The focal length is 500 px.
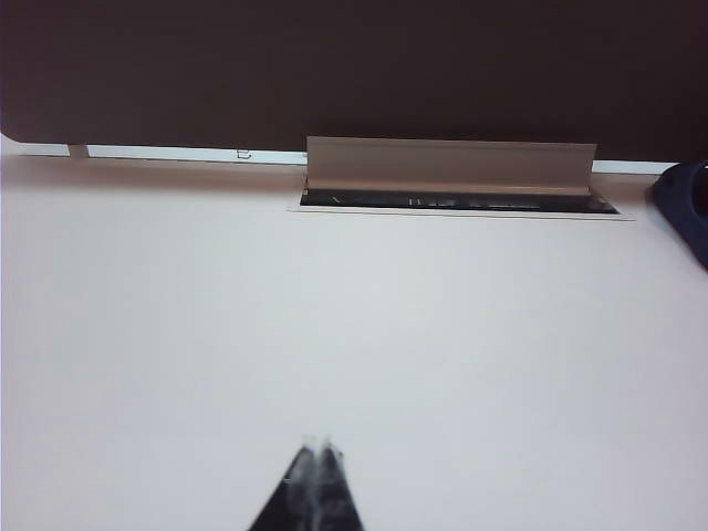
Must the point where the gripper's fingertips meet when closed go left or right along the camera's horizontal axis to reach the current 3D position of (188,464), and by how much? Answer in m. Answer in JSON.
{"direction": "left", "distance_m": 0.083}

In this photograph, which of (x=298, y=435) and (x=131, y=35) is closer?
(x=298, y=435)

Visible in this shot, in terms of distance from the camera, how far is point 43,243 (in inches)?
19.15

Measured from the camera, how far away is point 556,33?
584 millimetres

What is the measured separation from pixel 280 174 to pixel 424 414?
17.66 inches

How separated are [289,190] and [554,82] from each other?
1.150 feet

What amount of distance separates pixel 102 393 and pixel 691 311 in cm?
44.3

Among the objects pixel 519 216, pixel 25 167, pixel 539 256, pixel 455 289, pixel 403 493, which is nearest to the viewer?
pixel 403 493

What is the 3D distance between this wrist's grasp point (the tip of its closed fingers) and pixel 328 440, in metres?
0.20

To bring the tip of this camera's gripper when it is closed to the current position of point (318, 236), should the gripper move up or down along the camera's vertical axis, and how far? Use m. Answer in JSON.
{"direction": "up", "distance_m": 0.066}

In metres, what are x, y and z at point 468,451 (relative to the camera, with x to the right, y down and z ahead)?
(0.060, 0.105, 0.282)

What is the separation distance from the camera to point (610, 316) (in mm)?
400

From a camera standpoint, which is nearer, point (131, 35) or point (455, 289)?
point (455, 289)

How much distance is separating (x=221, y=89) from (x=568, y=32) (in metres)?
0.42

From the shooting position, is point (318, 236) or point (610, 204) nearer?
point (318, 236)

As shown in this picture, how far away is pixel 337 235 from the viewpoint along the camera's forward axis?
1.693ft

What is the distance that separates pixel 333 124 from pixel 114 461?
0.49m

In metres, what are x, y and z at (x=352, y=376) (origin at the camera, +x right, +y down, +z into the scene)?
(-0.005, 0.075, 0.333)

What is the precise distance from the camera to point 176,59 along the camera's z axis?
0.61m

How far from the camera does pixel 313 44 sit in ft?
1.96

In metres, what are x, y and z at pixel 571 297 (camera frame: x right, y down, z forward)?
(0.177, 0.028, 0.424)

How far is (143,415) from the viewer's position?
0.30m

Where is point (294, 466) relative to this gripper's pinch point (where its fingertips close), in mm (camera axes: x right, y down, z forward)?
(-26, 72, 176)

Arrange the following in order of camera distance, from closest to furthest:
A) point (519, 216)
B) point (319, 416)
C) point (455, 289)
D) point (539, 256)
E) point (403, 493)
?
point (403, 493) → point (319, 416) → point (455, 289) → point (539, 256) → point (519, 216)

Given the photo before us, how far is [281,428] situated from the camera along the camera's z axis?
0.29 meters

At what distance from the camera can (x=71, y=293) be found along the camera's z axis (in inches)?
16.22

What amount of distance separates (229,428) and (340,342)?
101mm
